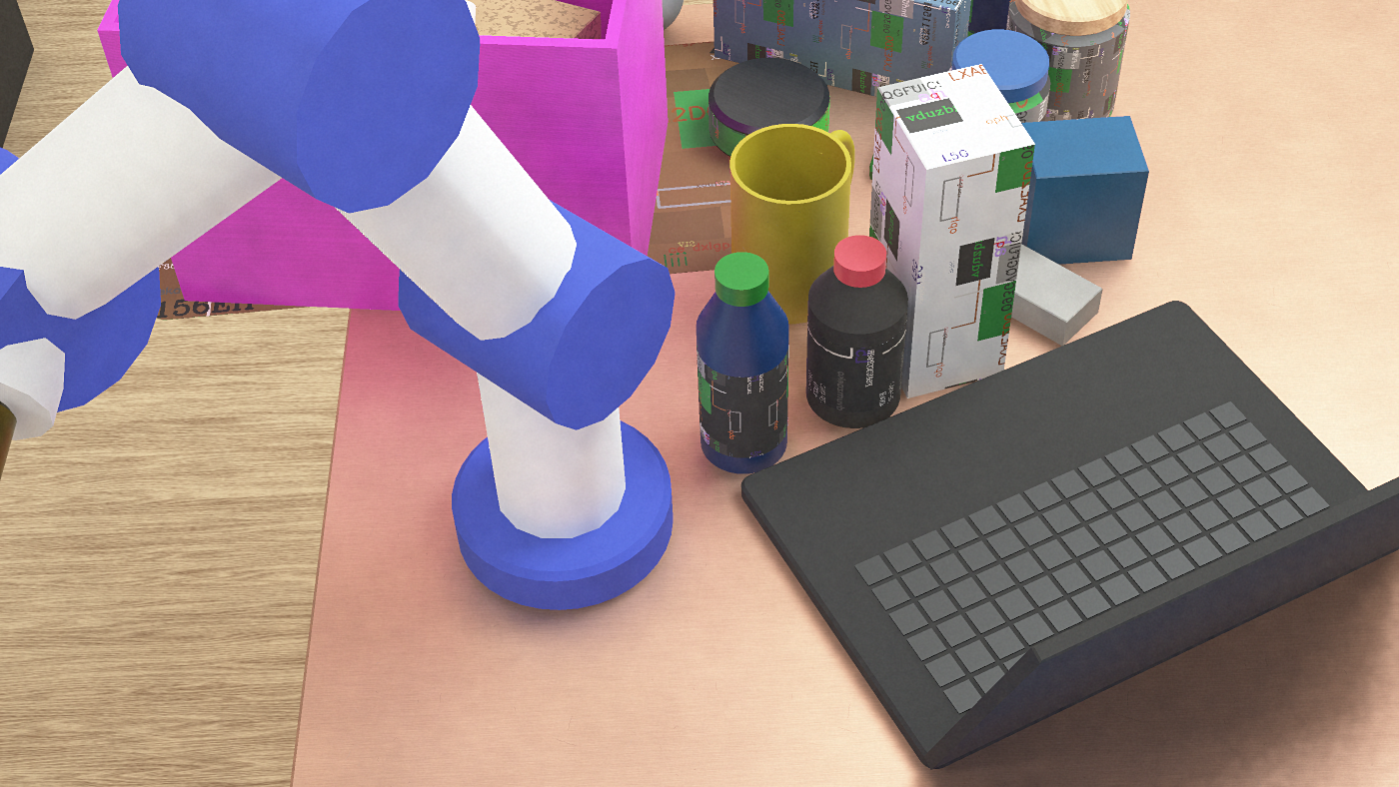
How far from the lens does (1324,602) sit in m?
1.064

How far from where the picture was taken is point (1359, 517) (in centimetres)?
87.4

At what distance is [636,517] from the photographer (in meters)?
1.073

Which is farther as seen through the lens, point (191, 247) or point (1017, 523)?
point (191, 247)

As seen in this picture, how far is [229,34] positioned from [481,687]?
1.472 feet

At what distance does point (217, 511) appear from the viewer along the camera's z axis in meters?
2.013

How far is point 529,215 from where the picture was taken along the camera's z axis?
875mm

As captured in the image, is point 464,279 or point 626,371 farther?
point 626,371

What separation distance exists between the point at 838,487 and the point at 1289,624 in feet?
0.865

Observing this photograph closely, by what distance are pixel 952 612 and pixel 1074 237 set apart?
306 millimetres

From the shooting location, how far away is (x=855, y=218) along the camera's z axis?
128.5 centimetres

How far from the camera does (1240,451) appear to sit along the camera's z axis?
1123 mm

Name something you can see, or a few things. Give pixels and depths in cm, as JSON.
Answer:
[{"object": "mug", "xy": [791, 225], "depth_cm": 115.6}]

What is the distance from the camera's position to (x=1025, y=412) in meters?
1.148

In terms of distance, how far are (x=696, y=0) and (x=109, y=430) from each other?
3.284 feet

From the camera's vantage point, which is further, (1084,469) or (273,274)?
(273,274)

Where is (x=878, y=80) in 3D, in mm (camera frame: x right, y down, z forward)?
(128, -224, 1357)

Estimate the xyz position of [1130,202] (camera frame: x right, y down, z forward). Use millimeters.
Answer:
(276, -122, 1212)
